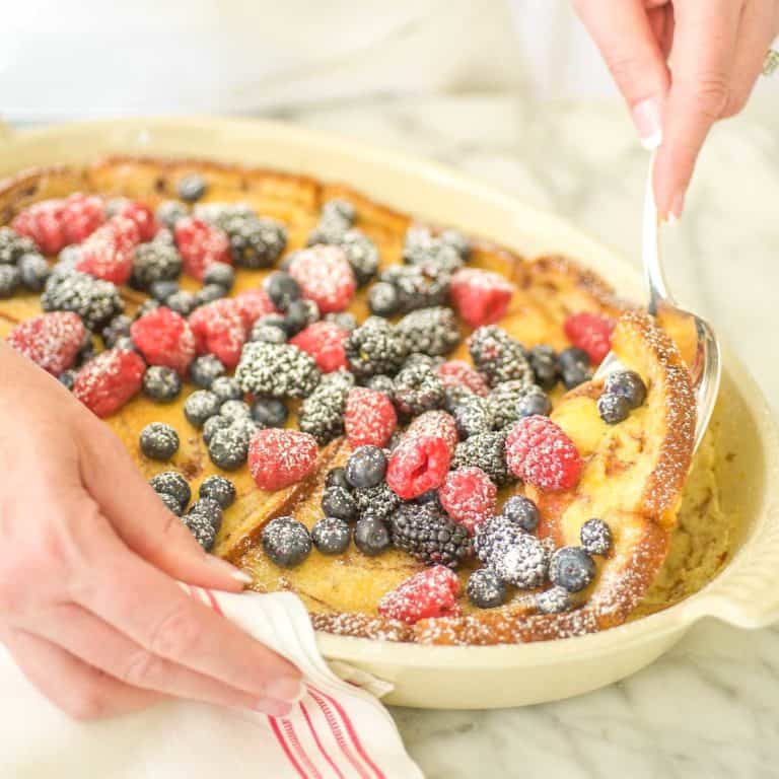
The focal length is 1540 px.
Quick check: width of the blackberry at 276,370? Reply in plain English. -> roughly 1.8 cm
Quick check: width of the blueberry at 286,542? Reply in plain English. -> roughly 1.6 cm
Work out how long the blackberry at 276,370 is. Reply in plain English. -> I'd guess 2.7 cm.
